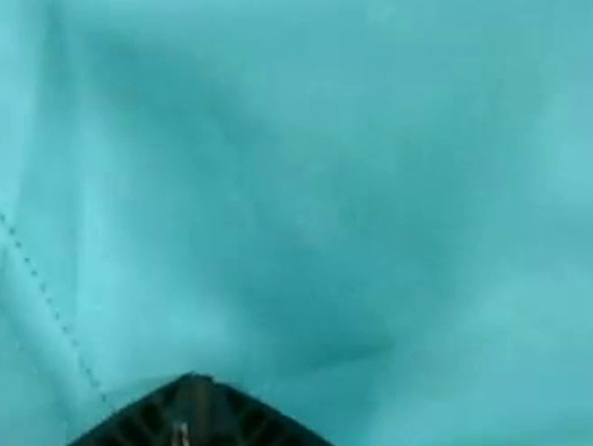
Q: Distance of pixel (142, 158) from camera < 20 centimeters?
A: Yes
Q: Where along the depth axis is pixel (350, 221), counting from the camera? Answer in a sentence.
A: In this image, the depth of pixel (350, 221) is roughly 12.0 centimeters.
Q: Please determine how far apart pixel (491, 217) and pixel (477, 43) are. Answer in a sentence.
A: As the crow flies, pixel (491, 217) to pixel (477, 43) is 2.5 centimeters.
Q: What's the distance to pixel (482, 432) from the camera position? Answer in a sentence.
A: Measured from the camera, pixel (482, 432) is 11.8 centimeters away.
